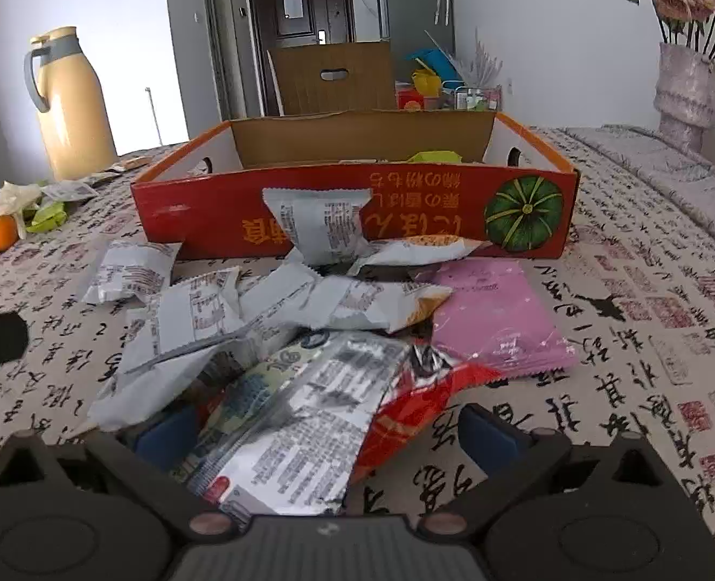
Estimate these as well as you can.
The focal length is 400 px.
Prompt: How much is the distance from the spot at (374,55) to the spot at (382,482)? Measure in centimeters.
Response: ~130.3 cm

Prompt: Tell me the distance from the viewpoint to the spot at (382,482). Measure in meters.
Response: ~0.144 m

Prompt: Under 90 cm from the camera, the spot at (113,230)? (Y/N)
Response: Y

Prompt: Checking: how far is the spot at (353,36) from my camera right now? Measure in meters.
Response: ~3.991 m

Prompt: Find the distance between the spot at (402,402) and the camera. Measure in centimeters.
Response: ~11.8 cm

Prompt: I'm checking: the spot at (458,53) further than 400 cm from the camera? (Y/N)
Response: N

